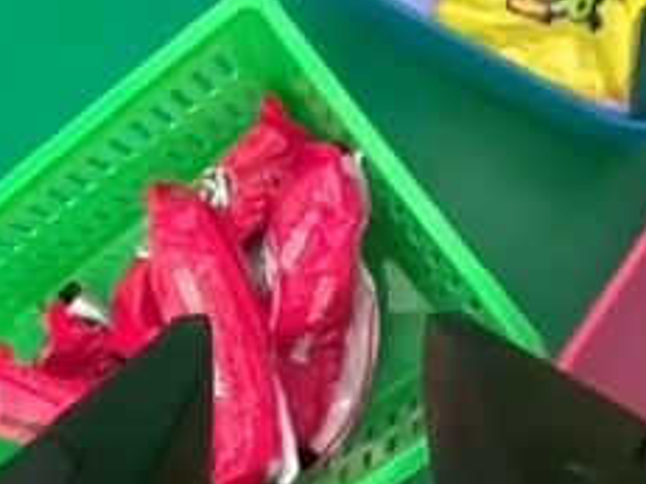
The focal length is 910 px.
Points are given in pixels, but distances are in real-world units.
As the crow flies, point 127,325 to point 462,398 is 16.0 centimetres.
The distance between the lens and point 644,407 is 24.9 centimetres.
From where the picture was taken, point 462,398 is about 9.1 centimetres away.
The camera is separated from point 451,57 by 22.7 centimetres.
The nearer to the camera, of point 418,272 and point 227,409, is point 227,409.
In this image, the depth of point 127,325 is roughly 23.6 centimetres.
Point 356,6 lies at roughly 23.3 centimetres from the camera.
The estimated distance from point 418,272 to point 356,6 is 7.2 centimetres.
